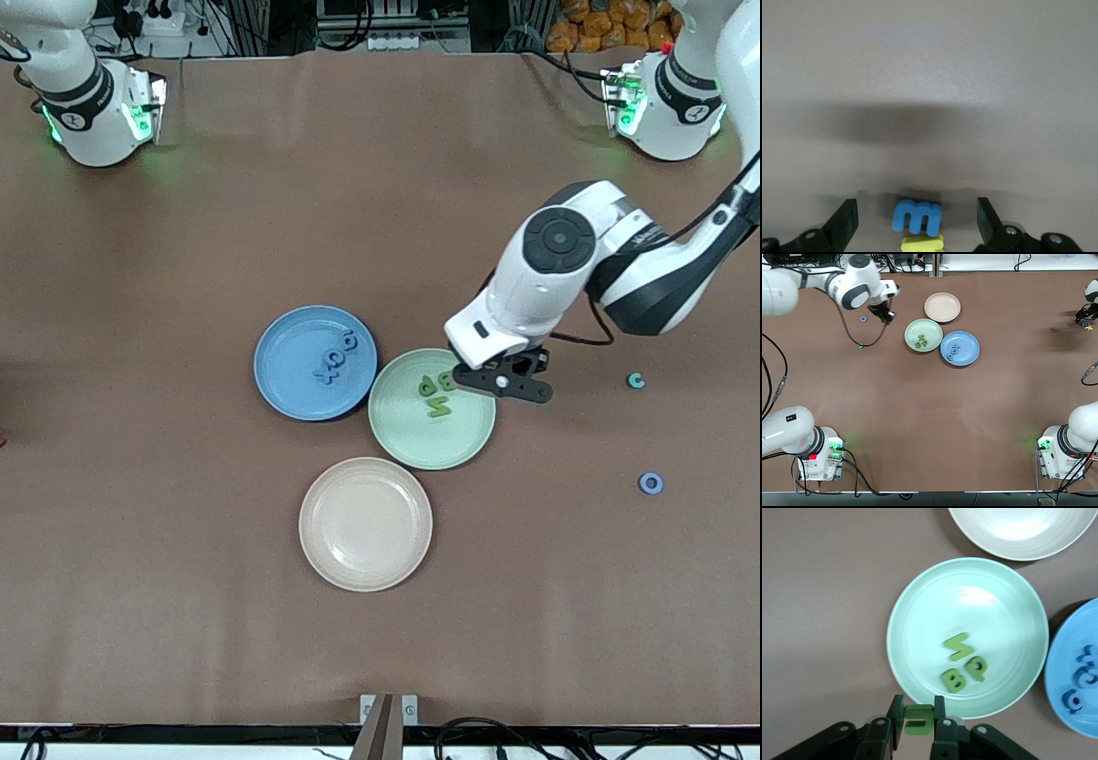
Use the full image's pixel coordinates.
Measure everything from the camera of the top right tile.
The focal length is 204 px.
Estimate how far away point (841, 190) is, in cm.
16.1
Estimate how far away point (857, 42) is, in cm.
15.2
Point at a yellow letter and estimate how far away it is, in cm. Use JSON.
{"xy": [922, 244], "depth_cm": 15.7}
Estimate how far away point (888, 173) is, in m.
0.160
